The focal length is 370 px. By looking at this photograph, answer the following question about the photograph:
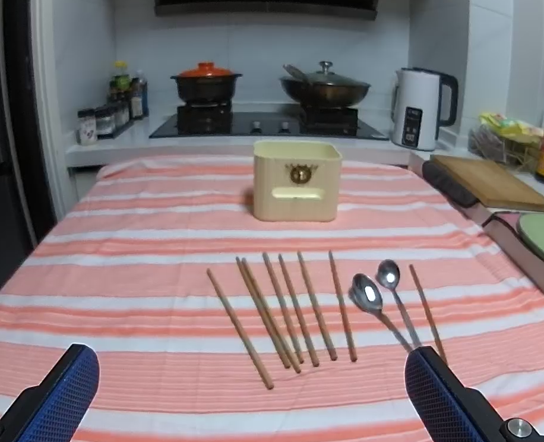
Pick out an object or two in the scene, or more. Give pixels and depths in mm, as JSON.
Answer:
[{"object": "table", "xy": [133, 267], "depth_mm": 532}, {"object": "cream holder box", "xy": [296, 189], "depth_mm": 666}]

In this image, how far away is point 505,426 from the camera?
0.207 feet

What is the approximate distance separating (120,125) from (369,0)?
1.073 meters

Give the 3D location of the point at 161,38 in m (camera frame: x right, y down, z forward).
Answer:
(-0.449, -0.769, 1.352)

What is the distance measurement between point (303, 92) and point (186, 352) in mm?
977

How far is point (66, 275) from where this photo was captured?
19.65 inches

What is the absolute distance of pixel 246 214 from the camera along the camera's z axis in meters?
0.721

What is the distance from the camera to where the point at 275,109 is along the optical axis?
4.930 feet

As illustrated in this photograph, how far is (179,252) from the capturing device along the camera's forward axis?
57.6cm

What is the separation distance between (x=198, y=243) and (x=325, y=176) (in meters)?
0.255

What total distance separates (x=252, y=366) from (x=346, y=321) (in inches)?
5.35

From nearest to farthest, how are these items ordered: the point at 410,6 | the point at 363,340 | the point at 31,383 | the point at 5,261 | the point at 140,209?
the point at 31,383 → the point at 363,340 → the point at 140,209 → the point at 5,261 → the point at 410,6

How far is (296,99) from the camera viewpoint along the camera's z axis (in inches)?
47.25

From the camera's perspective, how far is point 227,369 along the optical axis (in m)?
0.364

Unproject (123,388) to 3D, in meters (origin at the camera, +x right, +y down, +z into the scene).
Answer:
(-0.151, 0.171, 0.326)

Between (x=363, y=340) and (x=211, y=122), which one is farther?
(x=211, y=122)

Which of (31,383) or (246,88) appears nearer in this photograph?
(31,383)

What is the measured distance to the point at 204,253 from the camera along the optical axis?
0.575 meters
